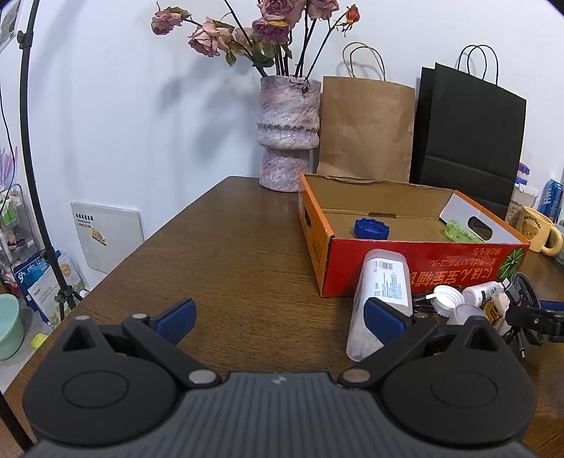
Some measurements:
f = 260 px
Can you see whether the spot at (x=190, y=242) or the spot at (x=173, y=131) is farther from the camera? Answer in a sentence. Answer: Of the spot at (x=190, y=242) and the spot at (x=173, y=131), the camera is farther from the spot at (x=173, y=131).
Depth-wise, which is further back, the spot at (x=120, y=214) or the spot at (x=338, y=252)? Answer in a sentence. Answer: Of the spot at (x=120, y=214) and the spot at (x=338, y=252), the more distant from the viewpoint is the spot at (x=120, y=214).
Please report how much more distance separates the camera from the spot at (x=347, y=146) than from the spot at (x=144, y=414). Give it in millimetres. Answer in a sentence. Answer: How much farther the spot at (x=347, y=146) is than the spot at (x=144, y=414) from the camera: 488 millimetres.
